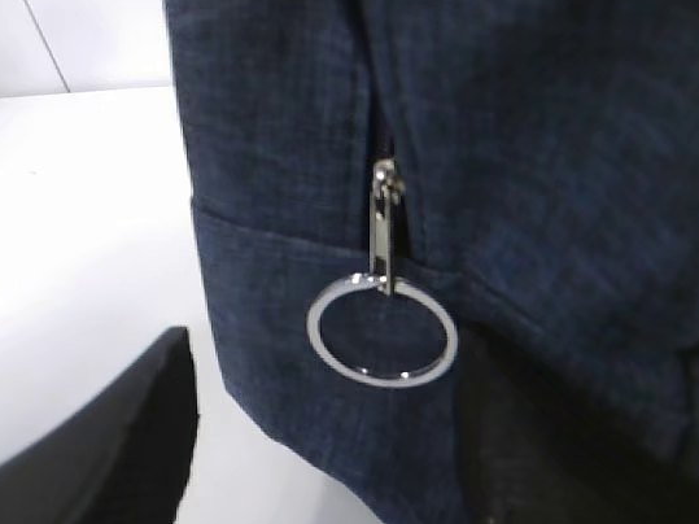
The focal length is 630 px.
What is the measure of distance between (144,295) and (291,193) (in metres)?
0.201

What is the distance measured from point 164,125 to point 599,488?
17.23 inches

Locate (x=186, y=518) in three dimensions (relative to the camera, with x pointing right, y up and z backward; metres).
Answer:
(-0.049, -0.077, -0.196)

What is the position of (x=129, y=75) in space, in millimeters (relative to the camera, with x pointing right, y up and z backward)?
(-193, 163, -547)

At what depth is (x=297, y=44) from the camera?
3.83 inches

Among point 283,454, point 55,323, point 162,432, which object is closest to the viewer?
point 162,432

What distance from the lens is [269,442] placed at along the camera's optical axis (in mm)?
210

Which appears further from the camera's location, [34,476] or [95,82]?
[95,82]

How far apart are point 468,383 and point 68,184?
37.3cm

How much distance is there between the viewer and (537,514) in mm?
83

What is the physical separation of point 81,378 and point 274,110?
19.5 centimetres

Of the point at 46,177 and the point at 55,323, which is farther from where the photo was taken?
the point at 46,177

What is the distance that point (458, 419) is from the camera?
121mm

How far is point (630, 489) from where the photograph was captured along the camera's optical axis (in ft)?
0.233

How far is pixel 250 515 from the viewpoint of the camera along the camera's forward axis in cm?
19.1

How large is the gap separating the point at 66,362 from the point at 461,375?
0.675 ft

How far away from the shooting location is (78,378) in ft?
0.846

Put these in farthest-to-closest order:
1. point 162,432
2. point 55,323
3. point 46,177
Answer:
point 46,177 → point 55,323 → point 162,432

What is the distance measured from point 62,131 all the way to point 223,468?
1.274 feet

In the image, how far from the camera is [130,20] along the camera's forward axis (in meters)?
0.506

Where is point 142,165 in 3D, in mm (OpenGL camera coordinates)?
(-136, 63, -411)

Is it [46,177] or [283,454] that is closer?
[283,454]

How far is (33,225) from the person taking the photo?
37.8cm
